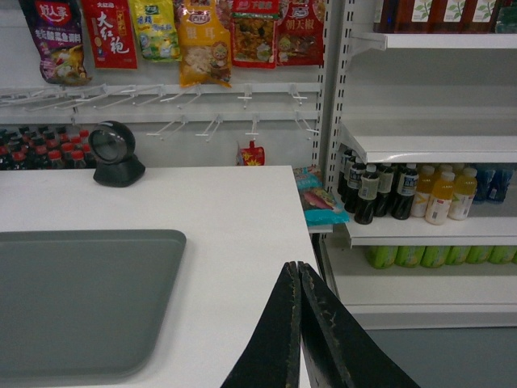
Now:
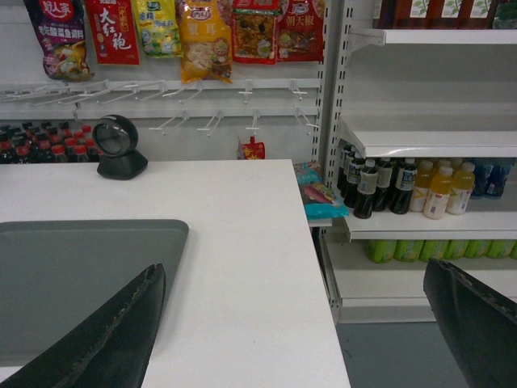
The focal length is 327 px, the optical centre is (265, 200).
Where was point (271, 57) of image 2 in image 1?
[270, 61]
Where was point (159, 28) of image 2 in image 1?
[157, 32]
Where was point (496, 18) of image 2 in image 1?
[498, 22]
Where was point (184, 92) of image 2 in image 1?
[183, 96]
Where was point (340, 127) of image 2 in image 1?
[340, 131]
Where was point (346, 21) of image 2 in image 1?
[346, 25]
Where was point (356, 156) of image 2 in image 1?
[357, 161]
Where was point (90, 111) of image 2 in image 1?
[87, 116]
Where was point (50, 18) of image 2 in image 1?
[47, 22]
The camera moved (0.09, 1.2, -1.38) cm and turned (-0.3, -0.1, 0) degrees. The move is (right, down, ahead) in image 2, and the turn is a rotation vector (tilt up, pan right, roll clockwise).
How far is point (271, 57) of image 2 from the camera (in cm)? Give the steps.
Match in image 1: (270, 61)
Lens distortion: small
Corrected for the turn = (270, 61) rotated by (0.3, 0.1, 0) degrees = (271, 59)
Parallax in y = 59 - 57 = 2 px, too small to triangulate
Estimated depth: about 106.1 cm
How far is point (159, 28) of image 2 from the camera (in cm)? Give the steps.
Match in image 1: (157, 32)
Lens distortion: small
Corrected for the turn = (157, 32) rotated by (0.3, 0.1, 0) degrees = (157, 30)
Parallax in x = 157 - 159 = -2 px, too small to triangulate
Estimated depth: about 99.4 cm
